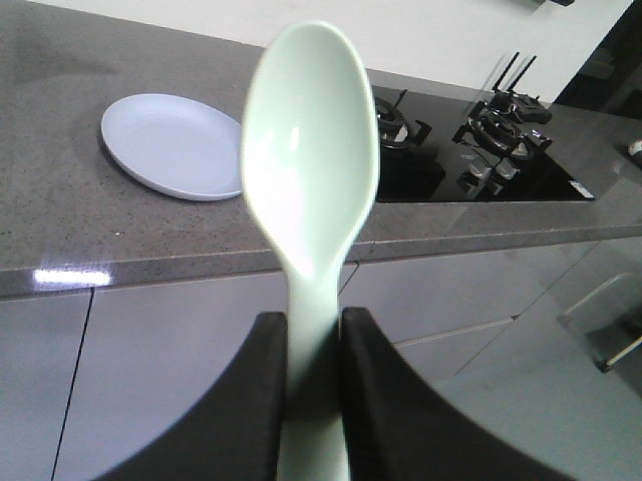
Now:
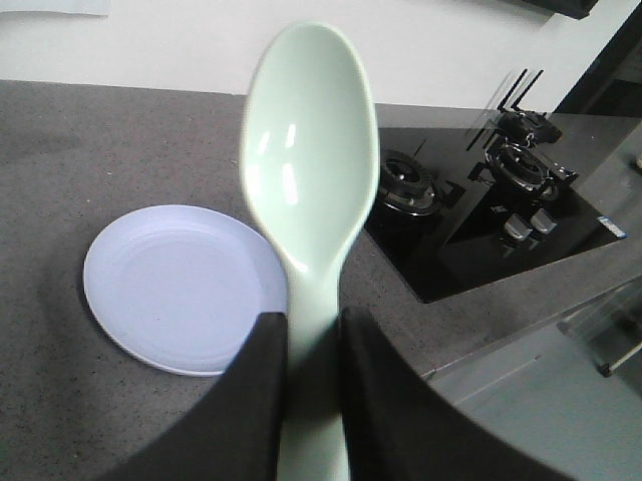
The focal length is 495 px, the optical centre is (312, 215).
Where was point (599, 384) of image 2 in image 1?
[597, 378]
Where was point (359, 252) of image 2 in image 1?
hidden
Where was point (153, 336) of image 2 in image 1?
[149, 171]
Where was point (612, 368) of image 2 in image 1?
[609, 362]
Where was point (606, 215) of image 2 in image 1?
[578, 181]
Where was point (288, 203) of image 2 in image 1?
moved
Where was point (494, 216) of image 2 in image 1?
[462, 161]
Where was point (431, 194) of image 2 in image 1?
[405, 132]
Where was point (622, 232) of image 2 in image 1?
[590, 195]
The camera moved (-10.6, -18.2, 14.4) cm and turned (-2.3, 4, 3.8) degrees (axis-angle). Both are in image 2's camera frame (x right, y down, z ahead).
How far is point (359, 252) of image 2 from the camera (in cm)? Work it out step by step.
Same point in image 1: hidden, so can't triangulate
Estimated depth: about 71.1 cm
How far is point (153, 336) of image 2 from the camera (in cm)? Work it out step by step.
Same point in image 1: (149, 171)
Lens distortion: small
Without the rotation = (149, 171) rotated by (2.3, -4, -3.8) degrees = (106, 162)
Disparity in y = 162 - 336 = -174 px
Pixels from centre = 162 - 215 = -53 px
Depth = (focal length * move down - pixels from centre * move ahead) / disparity = (495 * (-18.2) - (-53) * 14.4) / (-174) = (-9009 - (-763.2)) / (-174) = -8245.8 / (-174) = 47.4 cm
